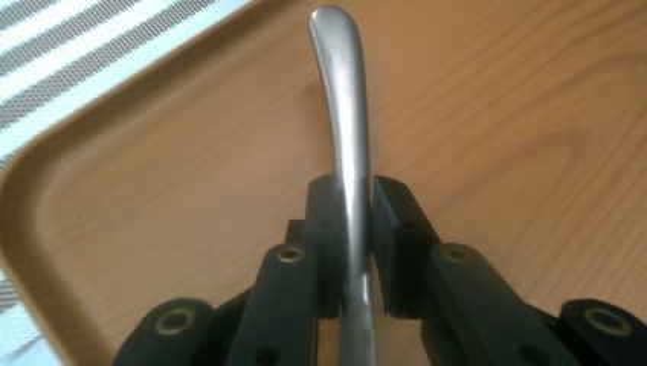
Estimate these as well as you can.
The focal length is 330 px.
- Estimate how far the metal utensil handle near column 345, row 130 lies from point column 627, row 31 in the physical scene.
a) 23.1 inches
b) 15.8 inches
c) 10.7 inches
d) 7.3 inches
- d
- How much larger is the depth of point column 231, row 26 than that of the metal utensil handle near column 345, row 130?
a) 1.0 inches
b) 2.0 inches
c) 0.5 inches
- b
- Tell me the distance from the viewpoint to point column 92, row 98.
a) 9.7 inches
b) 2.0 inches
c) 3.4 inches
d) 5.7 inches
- d
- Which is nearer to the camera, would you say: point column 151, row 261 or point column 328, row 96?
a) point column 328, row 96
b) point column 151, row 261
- a
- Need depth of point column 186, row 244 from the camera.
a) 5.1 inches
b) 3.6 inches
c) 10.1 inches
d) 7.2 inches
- a
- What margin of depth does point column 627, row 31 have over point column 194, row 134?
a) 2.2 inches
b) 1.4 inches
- b
